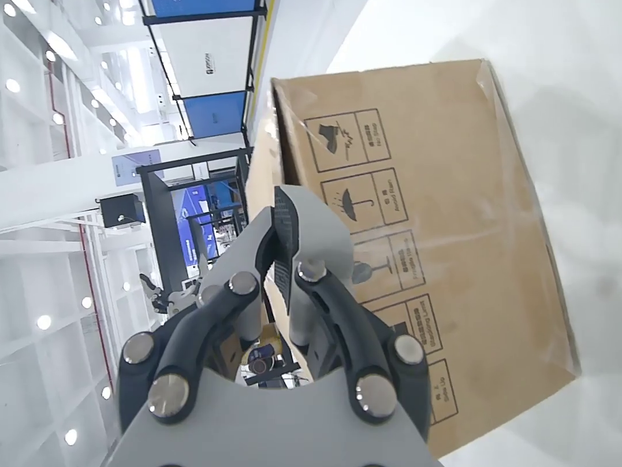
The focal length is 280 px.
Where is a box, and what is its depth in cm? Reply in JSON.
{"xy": [413, 155], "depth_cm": 18.1}
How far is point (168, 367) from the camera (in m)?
0.06
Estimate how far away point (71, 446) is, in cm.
346.0
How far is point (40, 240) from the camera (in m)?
4.13
